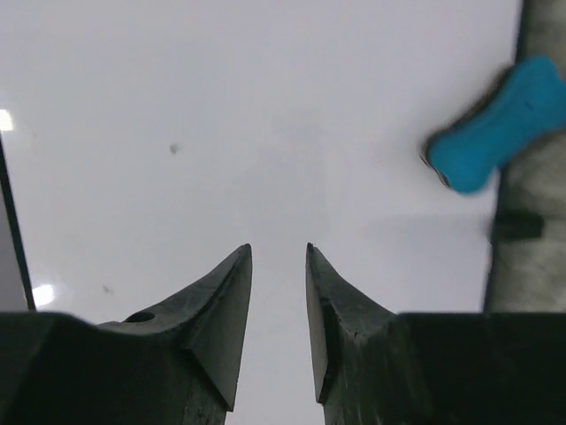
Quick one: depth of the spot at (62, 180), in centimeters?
20.2 centimeters, roughly.

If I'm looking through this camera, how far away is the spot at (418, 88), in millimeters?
The depth is 201 millimeters.

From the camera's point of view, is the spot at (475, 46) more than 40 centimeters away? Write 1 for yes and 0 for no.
0

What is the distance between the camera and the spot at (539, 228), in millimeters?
Roughly 211 millimeters from the viewpoint.

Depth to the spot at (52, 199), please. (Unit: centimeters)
The spot at (52, 199) sits about 20.5 centimeters away.

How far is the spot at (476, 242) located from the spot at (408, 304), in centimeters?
Estimated: 6.2 centimeters.

